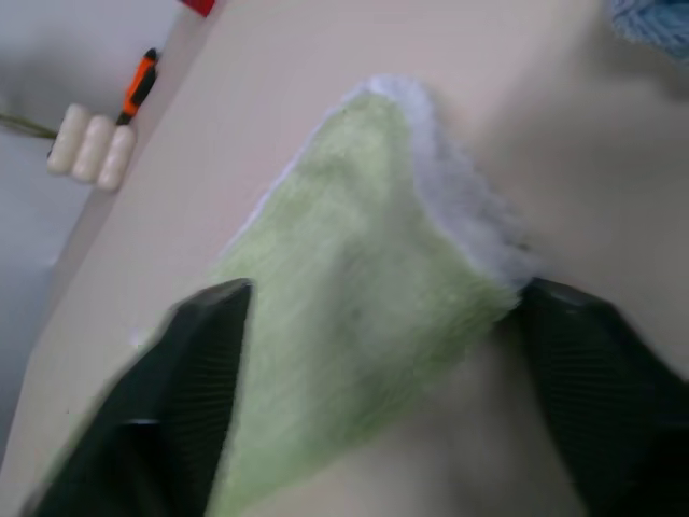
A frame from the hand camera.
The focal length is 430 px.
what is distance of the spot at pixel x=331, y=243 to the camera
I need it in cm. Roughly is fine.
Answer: 14
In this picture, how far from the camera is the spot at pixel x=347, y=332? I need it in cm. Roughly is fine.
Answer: 12
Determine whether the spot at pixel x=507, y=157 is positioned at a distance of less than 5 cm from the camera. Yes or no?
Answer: No.
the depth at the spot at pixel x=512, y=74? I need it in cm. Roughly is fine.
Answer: 11
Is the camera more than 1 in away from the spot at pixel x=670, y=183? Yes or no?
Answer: Yes.
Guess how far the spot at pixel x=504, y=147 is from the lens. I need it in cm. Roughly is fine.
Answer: 10
